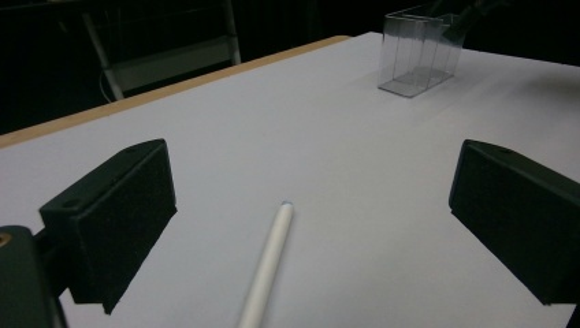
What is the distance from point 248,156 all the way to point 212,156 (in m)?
0.04

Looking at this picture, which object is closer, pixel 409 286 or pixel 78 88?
pixel 409 286

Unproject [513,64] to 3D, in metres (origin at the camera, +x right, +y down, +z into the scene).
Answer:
(0.384, -0.171, 0.506)

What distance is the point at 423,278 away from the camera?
0.20 m

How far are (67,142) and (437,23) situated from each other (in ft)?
1.64

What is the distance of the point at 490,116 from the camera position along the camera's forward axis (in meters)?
0.37

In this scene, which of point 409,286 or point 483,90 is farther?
point 483,90

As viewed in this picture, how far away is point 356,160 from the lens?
0.31 metres

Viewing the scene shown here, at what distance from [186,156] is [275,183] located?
4.61 inches

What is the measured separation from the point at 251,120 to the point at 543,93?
15.99 inches

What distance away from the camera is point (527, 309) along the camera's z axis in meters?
0.18

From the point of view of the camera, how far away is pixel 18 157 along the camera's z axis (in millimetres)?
357

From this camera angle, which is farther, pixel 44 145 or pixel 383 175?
pixel 44 145

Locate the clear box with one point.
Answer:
(417, 58)

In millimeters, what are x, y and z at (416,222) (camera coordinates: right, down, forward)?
(102, 47, 240)

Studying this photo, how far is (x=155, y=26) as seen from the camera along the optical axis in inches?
75.83

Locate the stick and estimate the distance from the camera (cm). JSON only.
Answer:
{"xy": [268, 263], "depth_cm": 20.3}

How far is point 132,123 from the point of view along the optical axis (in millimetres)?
411

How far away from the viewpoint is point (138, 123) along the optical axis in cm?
41.0
